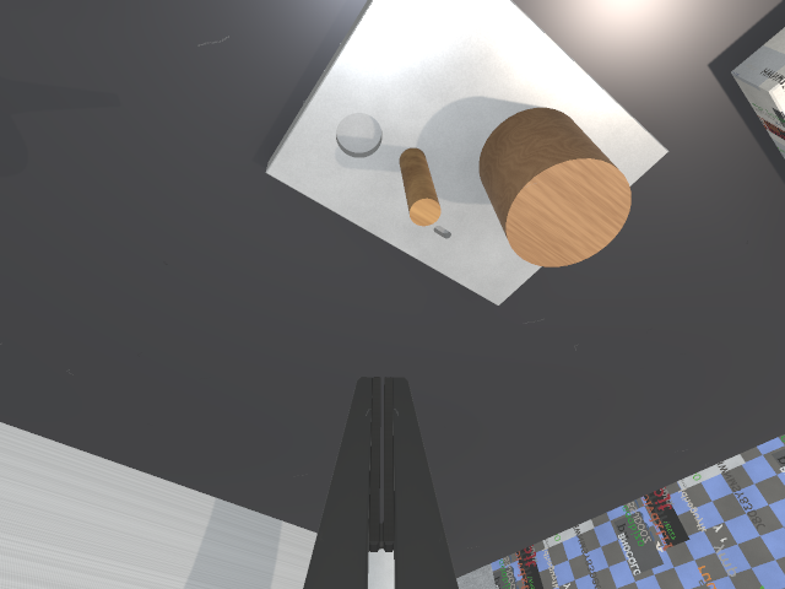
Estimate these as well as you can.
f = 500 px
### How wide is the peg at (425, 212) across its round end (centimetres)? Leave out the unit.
1.2

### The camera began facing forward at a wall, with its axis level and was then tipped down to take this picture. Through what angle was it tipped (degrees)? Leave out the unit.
50

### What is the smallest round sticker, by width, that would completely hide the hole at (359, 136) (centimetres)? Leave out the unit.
2.0

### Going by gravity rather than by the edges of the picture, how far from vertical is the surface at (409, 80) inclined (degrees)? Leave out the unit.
90

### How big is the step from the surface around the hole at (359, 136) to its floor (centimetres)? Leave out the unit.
0.5

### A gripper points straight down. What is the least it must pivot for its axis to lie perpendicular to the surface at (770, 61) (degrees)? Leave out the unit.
90

